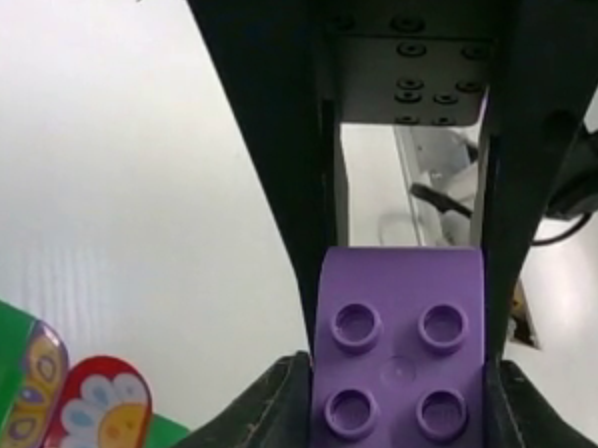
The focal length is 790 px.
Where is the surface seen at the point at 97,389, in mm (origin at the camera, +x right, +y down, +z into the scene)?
(-80, 67, 329)

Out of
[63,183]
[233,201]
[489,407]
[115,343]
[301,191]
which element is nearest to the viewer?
[489,407]

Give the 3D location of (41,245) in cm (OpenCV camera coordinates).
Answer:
(-11.5, 1.1, 38.1)

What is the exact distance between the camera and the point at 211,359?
41.2cm

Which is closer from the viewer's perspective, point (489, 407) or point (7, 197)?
point (489, 407)

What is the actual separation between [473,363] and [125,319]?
278mm

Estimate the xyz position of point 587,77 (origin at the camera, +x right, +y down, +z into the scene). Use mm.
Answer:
(55, -29, 146)

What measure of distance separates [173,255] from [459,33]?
28.5cm

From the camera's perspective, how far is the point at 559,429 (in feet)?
0.323

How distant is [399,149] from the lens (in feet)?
2.085

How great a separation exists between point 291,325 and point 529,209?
0.306 metres

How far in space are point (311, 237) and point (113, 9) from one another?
0.354 metres

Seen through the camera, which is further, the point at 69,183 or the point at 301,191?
the point at 69,183

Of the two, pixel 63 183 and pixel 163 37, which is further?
pixel 163 37

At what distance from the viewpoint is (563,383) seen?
0.630m

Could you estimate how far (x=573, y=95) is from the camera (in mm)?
150

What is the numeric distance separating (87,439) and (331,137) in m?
0.198

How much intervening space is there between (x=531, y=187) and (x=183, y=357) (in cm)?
27.1

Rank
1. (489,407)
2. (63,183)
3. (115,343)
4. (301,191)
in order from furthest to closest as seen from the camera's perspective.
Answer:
1. (63,183)
2. (115,343)
3. (301,191)
4. (489,407)

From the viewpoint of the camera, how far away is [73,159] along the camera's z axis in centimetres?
41.7

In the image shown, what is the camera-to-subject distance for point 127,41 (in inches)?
19.03

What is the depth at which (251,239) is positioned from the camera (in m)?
0.473

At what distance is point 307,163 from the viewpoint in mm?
167
